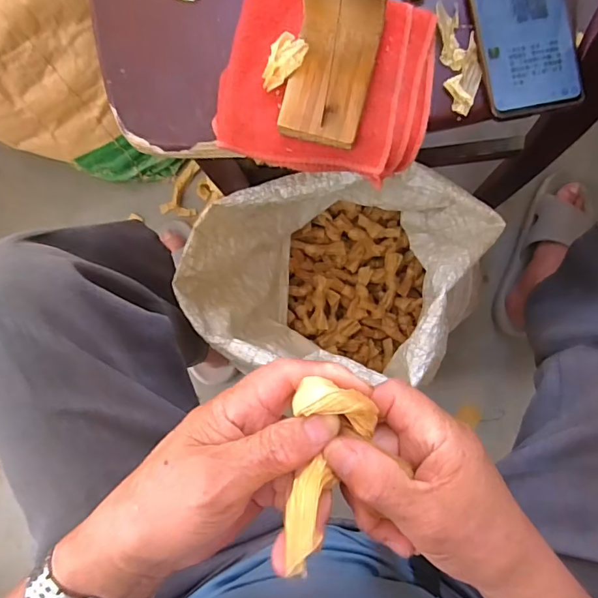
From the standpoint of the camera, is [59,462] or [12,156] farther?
[12,156]

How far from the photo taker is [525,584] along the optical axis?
0.715 ft

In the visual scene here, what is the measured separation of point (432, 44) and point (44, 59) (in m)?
0.557

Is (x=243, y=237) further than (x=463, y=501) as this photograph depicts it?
Yes

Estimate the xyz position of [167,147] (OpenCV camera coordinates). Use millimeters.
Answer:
(-104, -122, 411)

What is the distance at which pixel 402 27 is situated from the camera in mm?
386

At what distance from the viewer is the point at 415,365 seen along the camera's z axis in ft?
1.505

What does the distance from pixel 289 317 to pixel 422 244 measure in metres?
0.250

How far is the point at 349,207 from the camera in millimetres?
704

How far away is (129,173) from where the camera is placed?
0.853 meters

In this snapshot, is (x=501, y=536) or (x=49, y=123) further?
(x=49, y=123)

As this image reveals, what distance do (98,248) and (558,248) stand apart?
0.629m

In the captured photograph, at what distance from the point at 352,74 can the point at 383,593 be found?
1.269 feet

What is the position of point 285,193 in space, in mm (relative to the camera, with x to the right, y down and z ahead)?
(-11, -114, 530)

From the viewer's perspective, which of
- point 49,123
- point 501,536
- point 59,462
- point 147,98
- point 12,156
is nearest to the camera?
point 501,536

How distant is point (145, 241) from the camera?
634mm

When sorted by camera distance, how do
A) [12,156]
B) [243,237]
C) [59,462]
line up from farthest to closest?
[12,156] > [243,237] > [59,462]

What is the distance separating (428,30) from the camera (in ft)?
1.258

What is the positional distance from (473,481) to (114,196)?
0.803 meters

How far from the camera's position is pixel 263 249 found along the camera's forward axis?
2.182 feet

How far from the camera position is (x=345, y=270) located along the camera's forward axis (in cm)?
72.5

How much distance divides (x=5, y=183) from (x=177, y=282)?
573mm

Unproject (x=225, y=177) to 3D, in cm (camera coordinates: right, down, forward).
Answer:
(-7.7, -13.2, 54.4)
